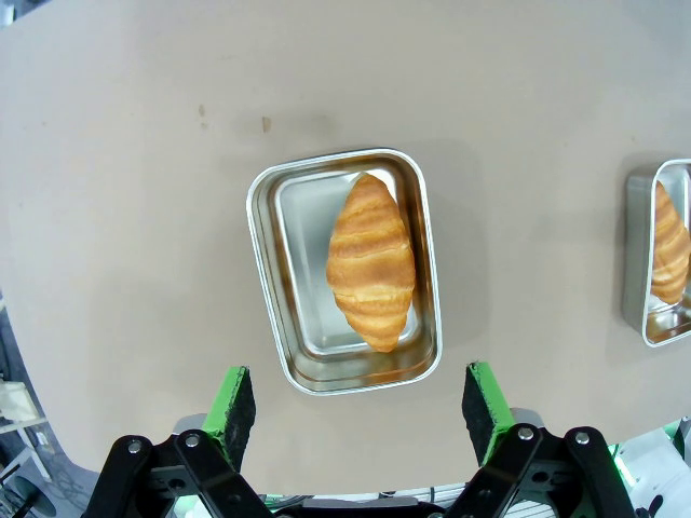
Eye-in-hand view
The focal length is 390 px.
**Question:** At what distance from the camera does point <438, 278> appear, in metres? Digits only.
**Answer:** 0.339

**Question:** How far back from the lens is point <344, 199>, in metres? Digits only.
**Answer:** 0.320

**Question:** Depth of point <569, 314> from the viewer, in metres? Digits only.
**Answer:** 0.347

**Question:** From this vantage point, how far off is point <263, 474>, in metres? Digits only.
**Answer:** 0.406

